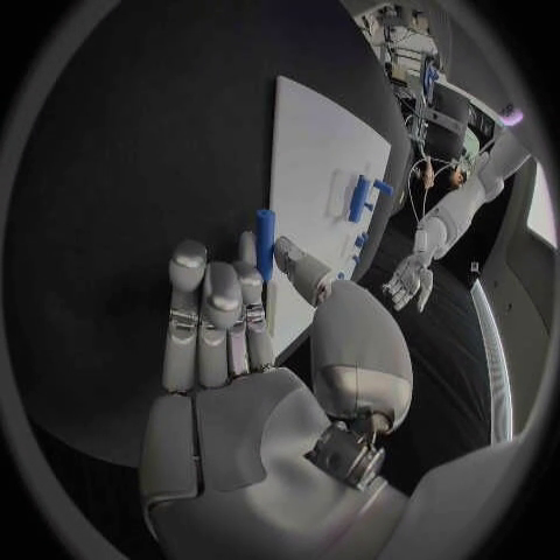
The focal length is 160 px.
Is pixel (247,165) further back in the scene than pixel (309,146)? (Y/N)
N
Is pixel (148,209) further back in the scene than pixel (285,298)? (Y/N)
N
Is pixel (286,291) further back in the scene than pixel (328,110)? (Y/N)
Y
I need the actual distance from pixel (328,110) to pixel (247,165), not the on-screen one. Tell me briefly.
Pixel (247,165) lies at a distance from pixel (328,110) of about 0.113 meters.
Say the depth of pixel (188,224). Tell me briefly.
Along the camera's viewing axis, pixel (188,224) is 0.105 meters out.
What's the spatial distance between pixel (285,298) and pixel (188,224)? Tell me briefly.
Pixel (285,298) and pixel (188,224) sit about 0.171 meters from each other.
